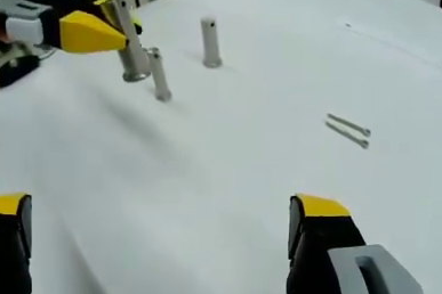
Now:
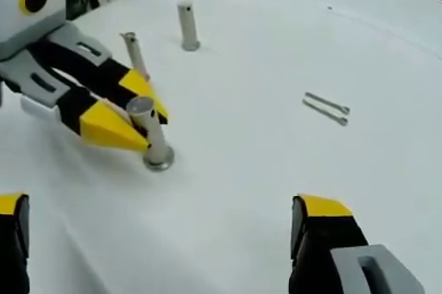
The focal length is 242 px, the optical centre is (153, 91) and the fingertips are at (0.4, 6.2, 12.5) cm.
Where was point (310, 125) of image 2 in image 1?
[331, 146]
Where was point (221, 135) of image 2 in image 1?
[242, 152]
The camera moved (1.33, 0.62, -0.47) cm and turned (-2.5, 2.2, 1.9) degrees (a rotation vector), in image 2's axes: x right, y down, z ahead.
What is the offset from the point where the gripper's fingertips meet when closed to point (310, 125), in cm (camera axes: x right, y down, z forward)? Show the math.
Same point in image 1: (331, 146)
Lens distortion: too large to triangulate
Estimated depth ≈ 18.7 cm
Right of the camera ≈ 14.4 cm
Down from the camera ≈ 3.1 cm
From the fingertips = (right, down, depth) - fingertips = (14.4, 3.1, 18.7) - (0.4, 6.2, 12.5) = (14.0, -3.1, 6.2) cm
Between the fingers? no
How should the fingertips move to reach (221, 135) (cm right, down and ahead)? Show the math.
Same point in image 1: (242, 152)
Lens distortion: too large to triangulate
Estimated depth ≈ 20.7 cm
Right of the camera ≈ 6.0 cm
Down from the camera ≈ 3.8 cm
From the fingertips = (right, down, depth) - fingertips = (6.0, 3.8, 20.7) - (0.4, 6.2, 12.5) = (5.6, -2.4, 8.2) cm
Between the fingers? no
